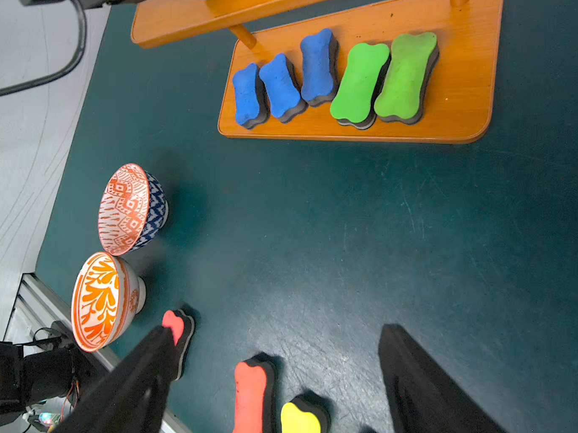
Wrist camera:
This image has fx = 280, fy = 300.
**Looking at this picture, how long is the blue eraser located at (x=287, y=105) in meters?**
0.070 m end to end.

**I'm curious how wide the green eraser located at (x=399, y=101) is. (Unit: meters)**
About 0.034 m.

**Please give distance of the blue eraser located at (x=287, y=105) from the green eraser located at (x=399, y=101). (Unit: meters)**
I get 0.112 m.

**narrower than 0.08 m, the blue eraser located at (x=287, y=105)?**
Yes.

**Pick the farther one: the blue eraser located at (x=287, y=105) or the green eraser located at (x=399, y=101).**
The blue eraser.

